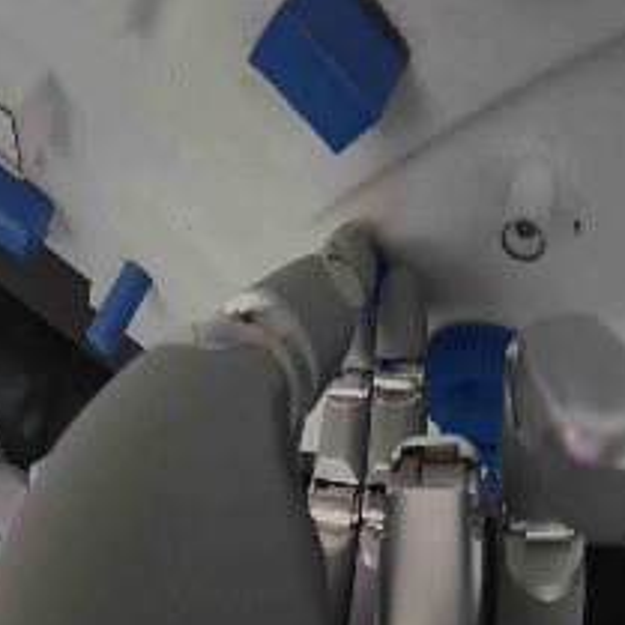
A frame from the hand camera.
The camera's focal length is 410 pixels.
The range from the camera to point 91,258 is 256 mm.
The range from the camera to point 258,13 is 79 mm.
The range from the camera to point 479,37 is 64 mm.
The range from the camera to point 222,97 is 100 mm.
